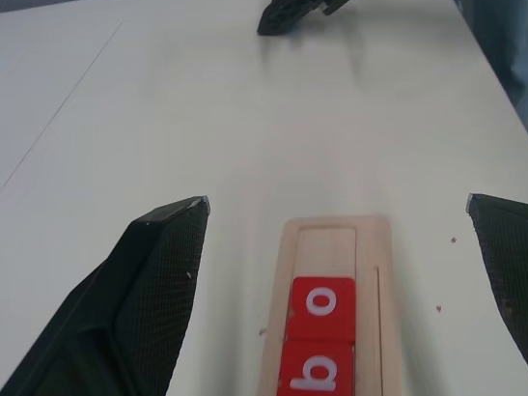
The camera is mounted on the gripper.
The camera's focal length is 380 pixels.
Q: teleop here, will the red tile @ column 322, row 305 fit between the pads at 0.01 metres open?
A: Nope
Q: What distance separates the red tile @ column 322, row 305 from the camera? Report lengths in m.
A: 0.159 metres
